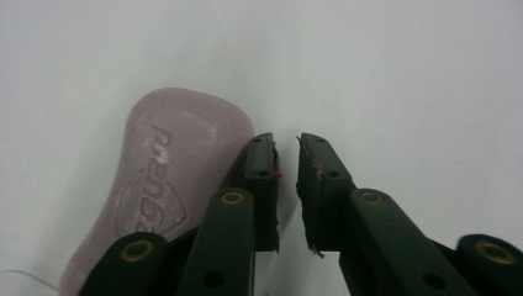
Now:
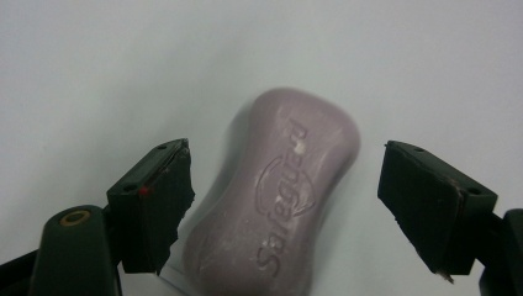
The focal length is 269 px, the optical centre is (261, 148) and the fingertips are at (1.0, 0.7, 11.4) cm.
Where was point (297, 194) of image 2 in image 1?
[161, 209]
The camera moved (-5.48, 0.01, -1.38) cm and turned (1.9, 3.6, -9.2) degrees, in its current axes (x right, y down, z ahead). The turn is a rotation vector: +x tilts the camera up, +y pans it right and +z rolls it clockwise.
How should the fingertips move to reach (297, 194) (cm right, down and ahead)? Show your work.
In image 1: (161, 209)
Lens distortion: small
Corrected for the turn = (161, 209) rotated by (-1.9, -3.6, 9.2) degrees = (131, 201)
Parallax in x = 131 − 297 = -166 px
Pixels from centre = 131 − 261 = -130 px
Depth = (focal length × move right − pixels from centre × move ahead) / parallax = (269 × (-5.48) − (-130) × (-1.38)) / (-166) = (-1474.12 − 179.4) / (-166) = -1653.52 / (-166) = 10.0 cm
Right of the camera = (x − centre x) × depth / focal length = (297 − 261) × 10.0 / 269 = 1.3 cm
Down from the camera = (y − centre y) × depth / focal length = (194 − 148) × 10.0 / 269 = 1.7 cm
Offset = (right, down, depth) − fingertips = (1.3, 1.7, 10.0) − (1.0, 0.7, 11.4) = (0.3, 1.0, -1.4) cm
Between the fingers? yes
